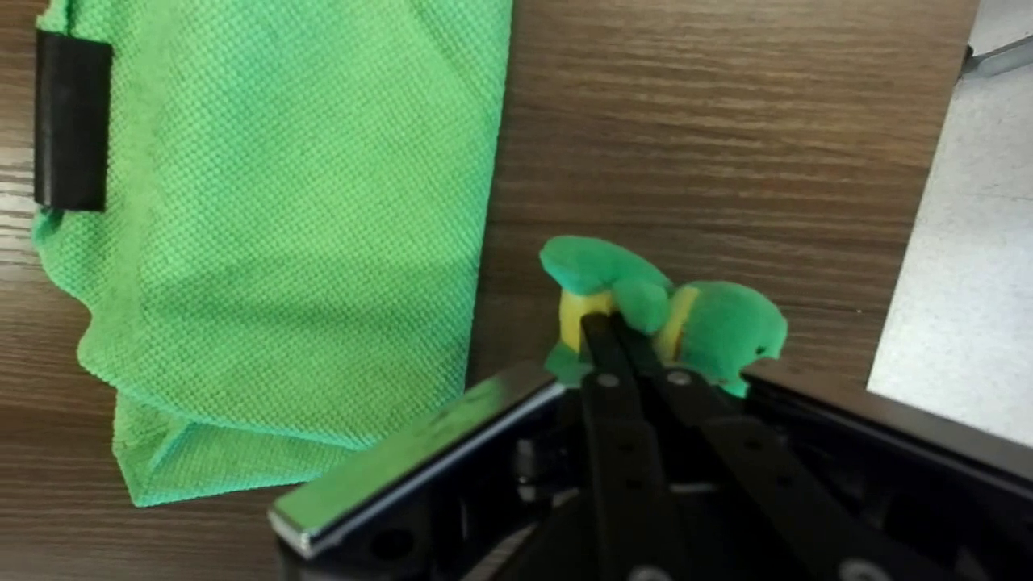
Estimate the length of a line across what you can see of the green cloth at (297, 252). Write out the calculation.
True size ≈ 13.6 cm
Edges: (39, 252), (479, 252)
Size in the image = 479 - 39 = 440 px
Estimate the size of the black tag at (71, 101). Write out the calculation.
True size ≈ 4.8 cm
Edges: (66, 209), (75, 39)
Size in the image = √((75 - 66)² + (209 - 39)²) = 170 px
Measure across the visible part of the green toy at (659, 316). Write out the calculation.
True size ≈ 5.9 cm
Edges: (559, 309), (786, 325)
Size in the image = √((786 - 559)² + (325 - 309)²) = 228 px
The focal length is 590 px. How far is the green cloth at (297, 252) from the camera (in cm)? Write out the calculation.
Depth = focal length · true size / size in the image = 590 · 13.6 / 440 = 18.2 cm
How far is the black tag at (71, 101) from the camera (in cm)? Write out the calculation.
Depth = focal length · true size / size in the image = 590 · 4.8 / 170 = 16.7 cm
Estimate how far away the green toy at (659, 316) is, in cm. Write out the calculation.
Depth = focal length · true size / size in the image = 590 · 5.9 / 228 = 15.3 cm
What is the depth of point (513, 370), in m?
0.125
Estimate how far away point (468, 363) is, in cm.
20.0
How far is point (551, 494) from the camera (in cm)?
11.5
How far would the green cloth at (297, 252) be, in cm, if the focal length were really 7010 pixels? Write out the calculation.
Depth = focal length · true size / size in the image = 7010 · 13.6 / 440 = 216.7 cm
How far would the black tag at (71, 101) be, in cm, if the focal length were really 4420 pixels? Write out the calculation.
Depth = focal length · true size / size in the image = 4420 · 4.8 / 170 = 124.8 cm
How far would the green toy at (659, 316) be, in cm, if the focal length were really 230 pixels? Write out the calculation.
Depth = focal length · true size / size in the image = 230 · 5.9 / 228 = 6.0 cm
